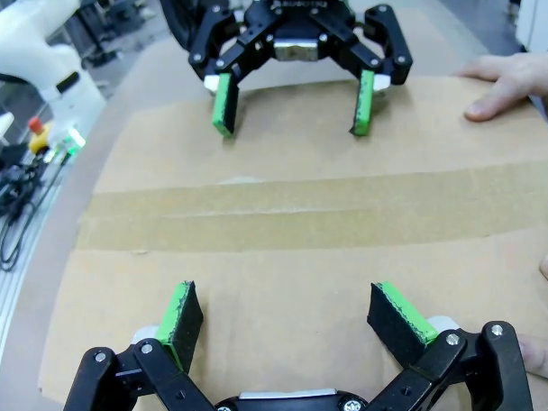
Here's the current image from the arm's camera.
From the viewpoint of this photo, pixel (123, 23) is 3088 mm away.
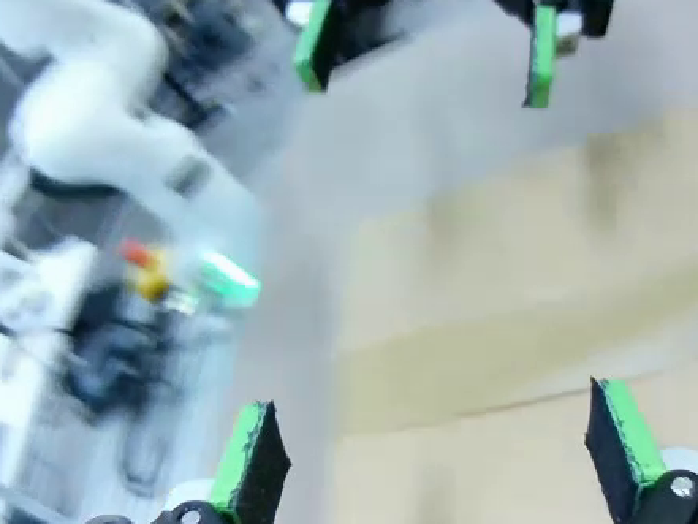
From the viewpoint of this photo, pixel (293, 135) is 727 mm away.
